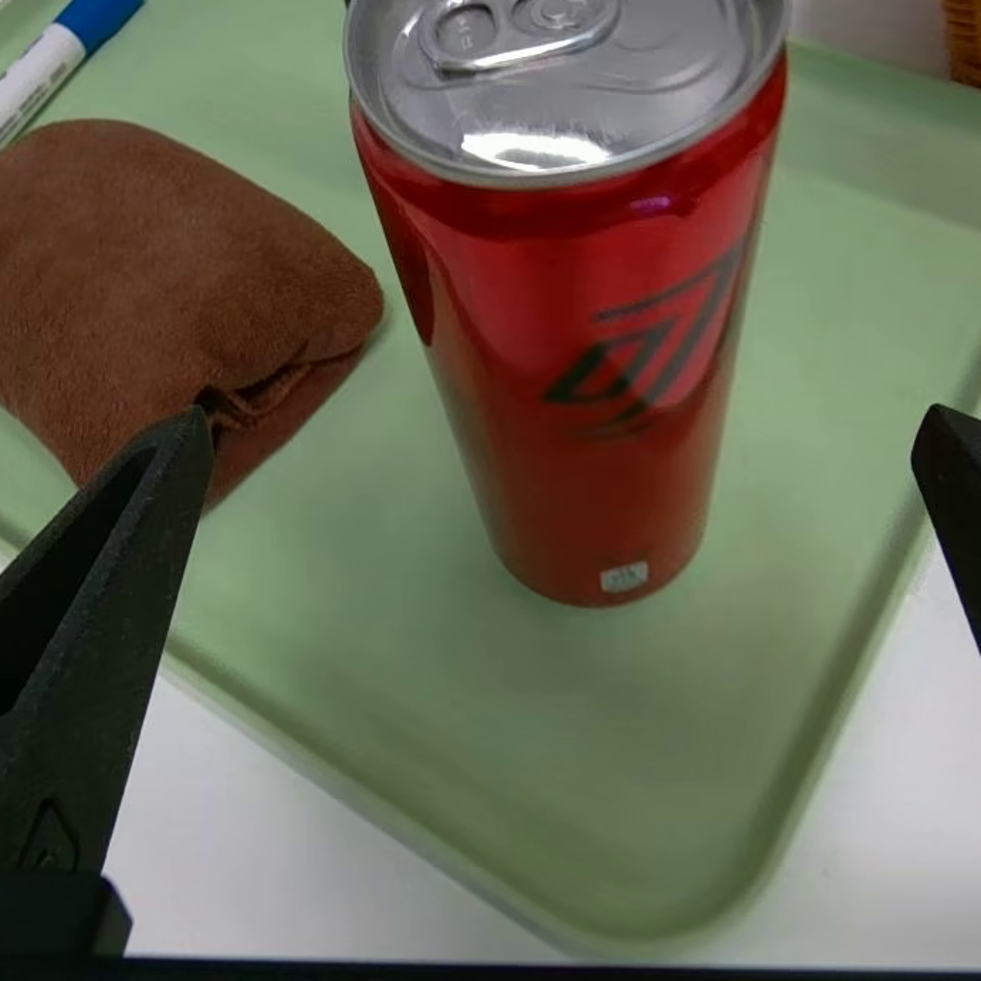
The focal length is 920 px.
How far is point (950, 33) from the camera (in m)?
0.28
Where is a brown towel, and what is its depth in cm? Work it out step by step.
Position in the image: (128, 290)
Opposite edges: (15, 415), (244, 179)
Apparent size = √((244 − 15)² + (415 − 179)²) = 329 px
Actual size ≈ 8.9 cm
Distance from the camera = focal length × actual size ÷ apparent size = 920 × 8.9 ÷ 329 = 24.9 cm
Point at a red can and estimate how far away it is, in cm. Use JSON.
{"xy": [570, 84], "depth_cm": 10.7}
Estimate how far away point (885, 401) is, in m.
0.25
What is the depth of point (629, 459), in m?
0.16
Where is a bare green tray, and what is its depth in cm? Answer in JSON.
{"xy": [582, 748], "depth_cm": 21.6}
